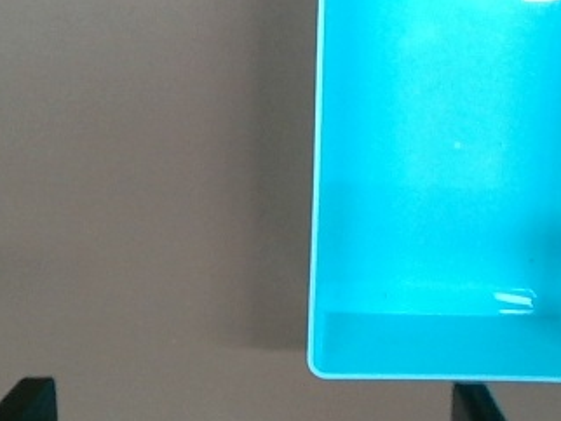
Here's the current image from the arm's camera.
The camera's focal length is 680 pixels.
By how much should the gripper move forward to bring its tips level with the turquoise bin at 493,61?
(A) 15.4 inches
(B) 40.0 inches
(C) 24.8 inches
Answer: A
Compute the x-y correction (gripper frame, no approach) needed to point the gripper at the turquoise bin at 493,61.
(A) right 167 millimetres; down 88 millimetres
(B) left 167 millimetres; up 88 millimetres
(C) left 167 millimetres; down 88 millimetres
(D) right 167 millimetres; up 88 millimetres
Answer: D
